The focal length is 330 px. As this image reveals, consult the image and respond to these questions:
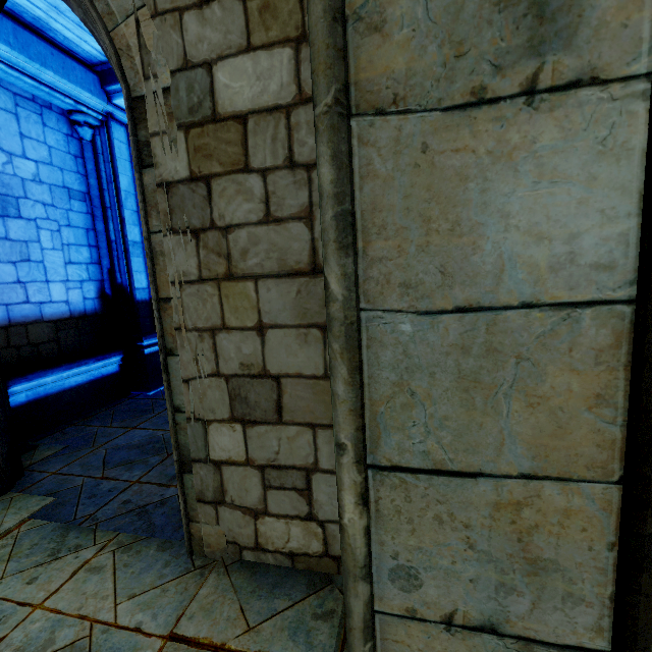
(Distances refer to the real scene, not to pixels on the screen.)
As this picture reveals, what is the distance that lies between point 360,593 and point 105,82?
8.58 metres

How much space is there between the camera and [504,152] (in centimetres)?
82

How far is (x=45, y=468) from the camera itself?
4109mm

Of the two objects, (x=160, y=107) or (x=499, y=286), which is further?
(x=160, y=107)

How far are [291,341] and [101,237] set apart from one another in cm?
649

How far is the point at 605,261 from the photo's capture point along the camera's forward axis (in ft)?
2.64

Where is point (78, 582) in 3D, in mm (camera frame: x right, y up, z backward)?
(-1874, -1943, -2473)

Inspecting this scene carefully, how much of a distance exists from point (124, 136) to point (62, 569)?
7.63 m

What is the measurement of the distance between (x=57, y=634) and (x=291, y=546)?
1553 millimetres

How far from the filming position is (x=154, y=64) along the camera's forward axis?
210 cm

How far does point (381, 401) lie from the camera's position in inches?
39.1

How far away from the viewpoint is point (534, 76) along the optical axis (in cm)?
78

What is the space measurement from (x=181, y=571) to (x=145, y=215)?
2.67 metres

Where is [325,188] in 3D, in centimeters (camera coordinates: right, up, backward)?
(0, 38, -91)

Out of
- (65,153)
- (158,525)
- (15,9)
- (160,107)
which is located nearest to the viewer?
(160,107)

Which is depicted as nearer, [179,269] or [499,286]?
[499,286]

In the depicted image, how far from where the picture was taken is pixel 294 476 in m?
2.31

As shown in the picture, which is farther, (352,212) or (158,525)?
(158,525)

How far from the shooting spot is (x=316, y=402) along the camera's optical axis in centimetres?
219

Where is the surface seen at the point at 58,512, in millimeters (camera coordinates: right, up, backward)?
(-2660, -1859, -3242)

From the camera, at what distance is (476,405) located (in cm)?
93

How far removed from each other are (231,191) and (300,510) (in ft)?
7.39

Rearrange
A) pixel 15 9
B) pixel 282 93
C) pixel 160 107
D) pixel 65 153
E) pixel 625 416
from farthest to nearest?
pixel 65 153 > pixel 15 9 > pixel 160 107 > pixel 282 93 > pixel 625 416
